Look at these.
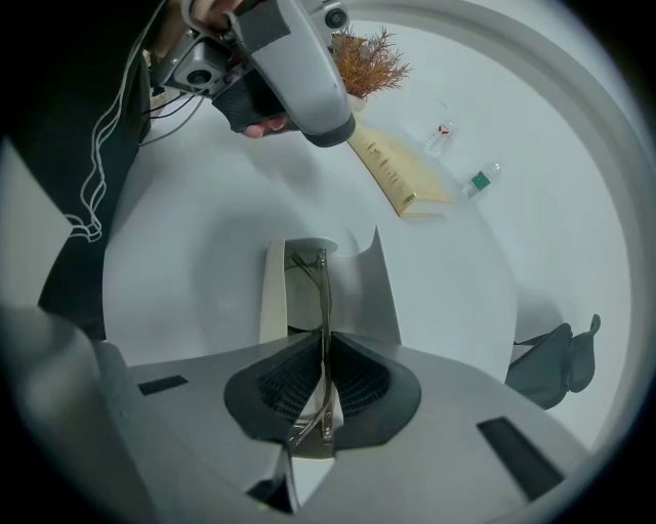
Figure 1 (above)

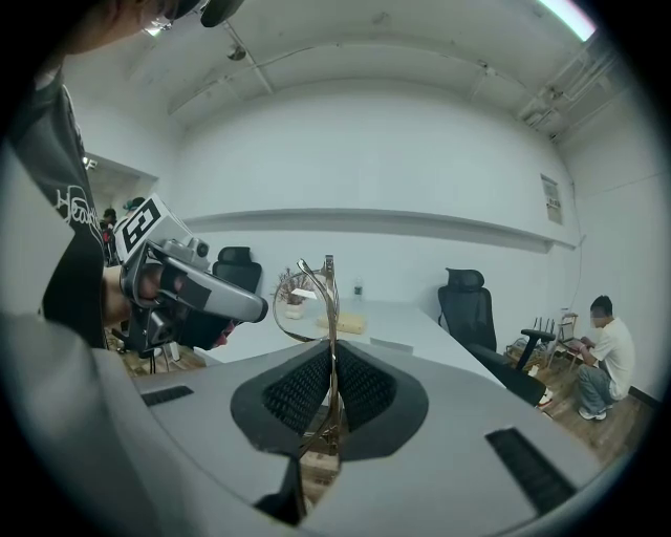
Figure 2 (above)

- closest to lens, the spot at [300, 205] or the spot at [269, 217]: spot at [300, 205]
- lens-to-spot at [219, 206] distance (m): 1.329
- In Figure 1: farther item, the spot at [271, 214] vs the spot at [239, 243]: spot at [271, 214]
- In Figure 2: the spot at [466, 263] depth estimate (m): 1.168
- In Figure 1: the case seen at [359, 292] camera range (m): 0.149
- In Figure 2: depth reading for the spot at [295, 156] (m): 1.200
